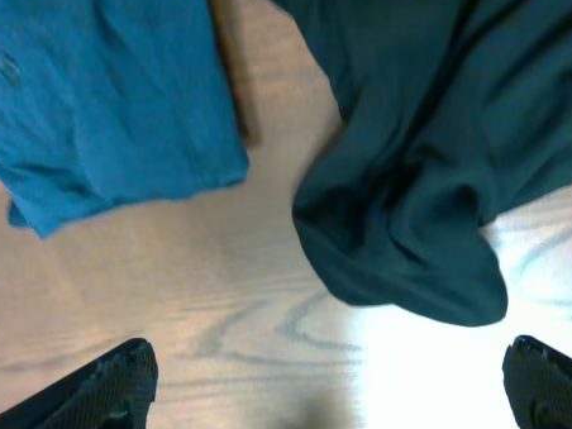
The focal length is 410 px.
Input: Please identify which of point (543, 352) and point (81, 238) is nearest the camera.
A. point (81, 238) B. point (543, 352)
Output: B
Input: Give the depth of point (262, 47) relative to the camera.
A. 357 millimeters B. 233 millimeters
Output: A
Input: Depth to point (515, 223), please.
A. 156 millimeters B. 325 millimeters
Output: B
